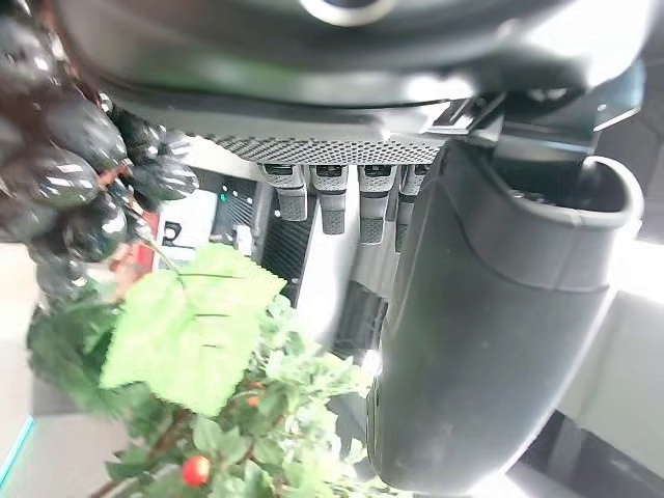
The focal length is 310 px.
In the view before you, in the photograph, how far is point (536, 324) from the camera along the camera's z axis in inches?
2.10

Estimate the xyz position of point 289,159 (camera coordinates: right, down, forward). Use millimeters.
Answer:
(-18, -30, 94)

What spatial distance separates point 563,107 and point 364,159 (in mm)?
55

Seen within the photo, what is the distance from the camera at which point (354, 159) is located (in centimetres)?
9.5

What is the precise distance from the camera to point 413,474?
0.277 ft

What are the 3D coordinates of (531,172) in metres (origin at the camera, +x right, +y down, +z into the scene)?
(0.030, -0.014, 0.053)

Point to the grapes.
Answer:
(62,135)

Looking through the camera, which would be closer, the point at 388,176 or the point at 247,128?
the point at 247,128

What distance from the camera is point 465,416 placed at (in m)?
0.067

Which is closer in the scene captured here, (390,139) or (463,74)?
(463,74)

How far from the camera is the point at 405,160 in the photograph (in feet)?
0.303

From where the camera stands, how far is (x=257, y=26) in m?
0.042

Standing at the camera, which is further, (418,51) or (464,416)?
(464,416)

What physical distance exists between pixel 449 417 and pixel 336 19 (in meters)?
0.074

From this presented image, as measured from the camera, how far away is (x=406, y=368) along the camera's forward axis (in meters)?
0.070

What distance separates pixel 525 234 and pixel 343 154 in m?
0.058

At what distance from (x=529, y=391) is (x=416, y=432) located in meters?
0.027

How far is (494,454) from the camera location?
72 millimetres
